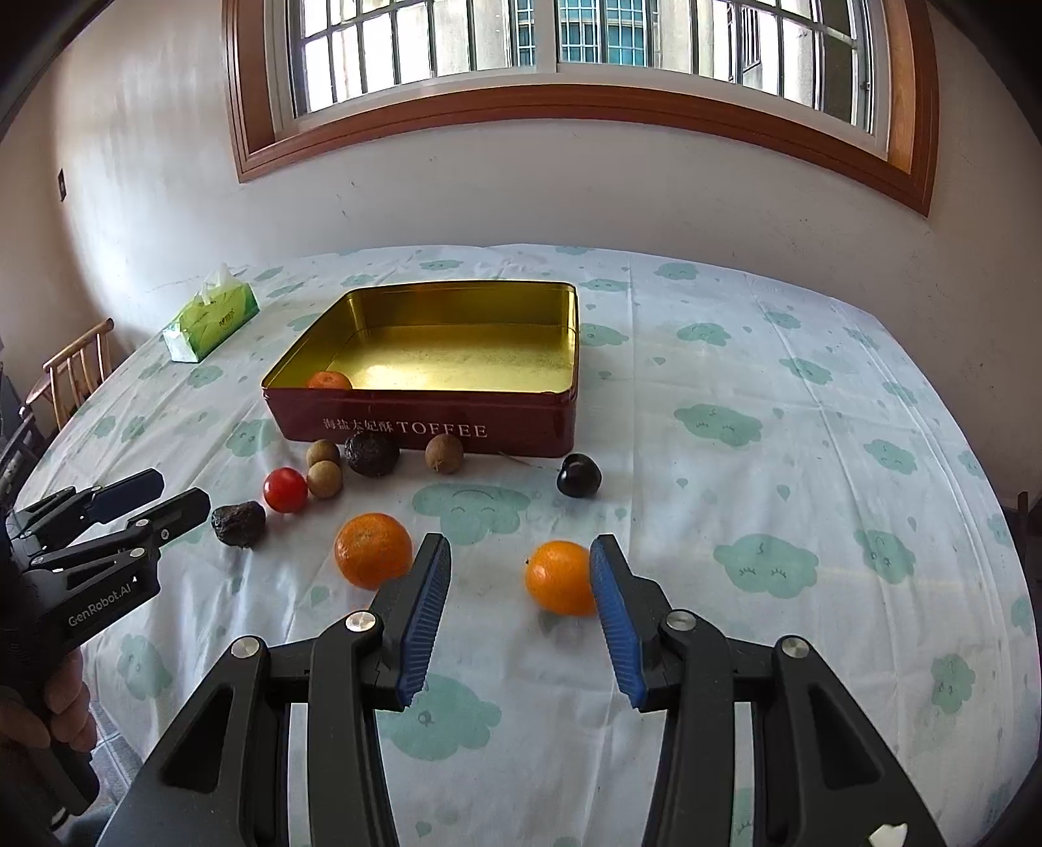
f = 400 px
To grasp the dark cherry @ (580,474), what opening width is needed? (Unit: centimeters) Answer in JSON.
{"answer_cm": 2.5}

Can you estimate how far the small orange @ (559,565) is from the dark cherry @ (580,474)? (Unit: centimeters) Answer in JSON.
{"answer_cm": 6.7}

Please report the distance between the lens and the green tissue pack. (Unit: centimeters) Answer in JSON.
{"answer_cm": 42.9}

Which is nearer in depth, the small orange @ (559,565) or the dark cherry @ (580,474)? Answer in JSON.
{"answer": "small orange"}

